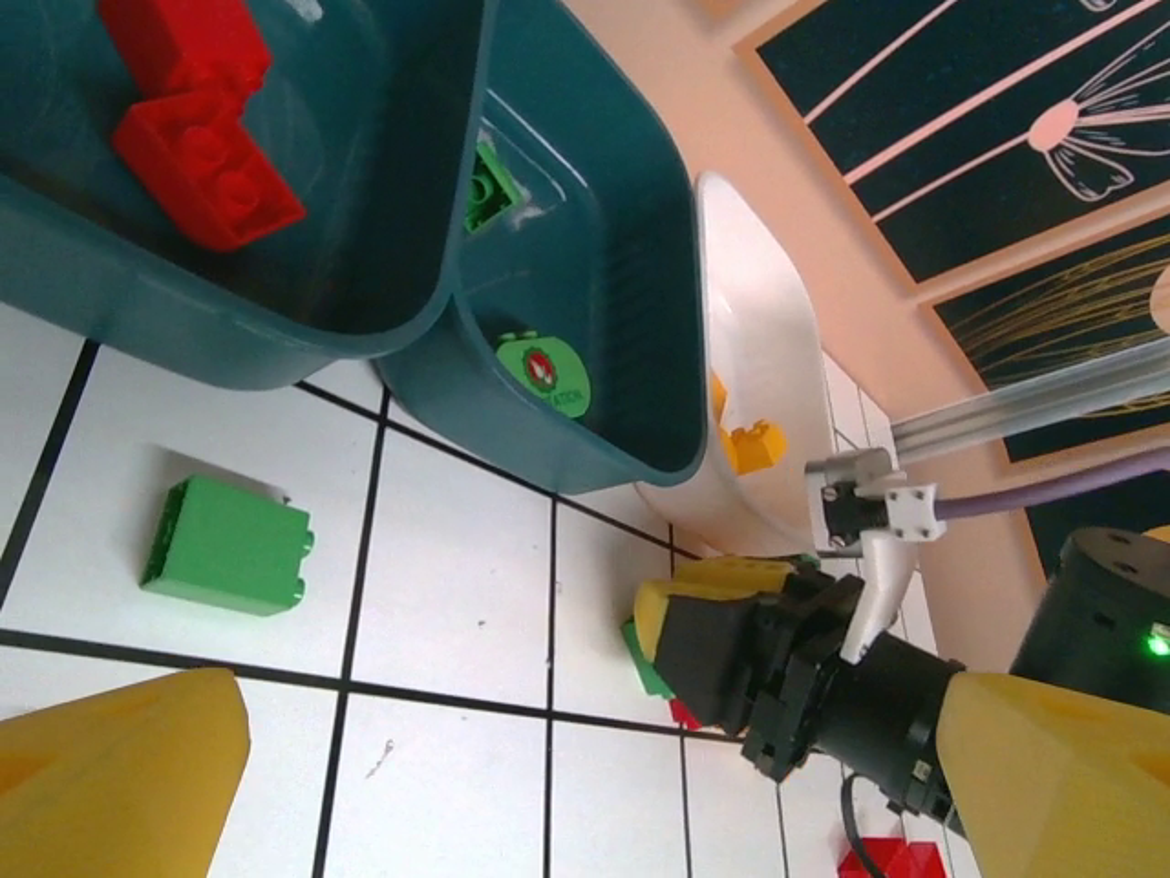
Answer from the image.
Prompt: Sweeping your gaze up the frame from its lower edge, which would you notice first, the red lego at pixel [185, 145] or the green brick at pixel [229, 549]?
1. the red lego
2. the green brick
Response: 2.

Prompt: Sorting detections by x descending, would the green brick at pixel [229, 549] come before or after an object sitting exactly at the image centre?
1. after
2. before
Response: 1.

Prompt: Which edge of the photo, left or right, is the white container at pixel [761, 321] farther from?
1. left
2. right
Response: 1.

Prompt: Which has less clearance from the photo's bottom edge, the red lego at pixel [185, 145] or the green brick at pixel [229, 549]?
1. the red lego
2. the green brick
Response: 2.

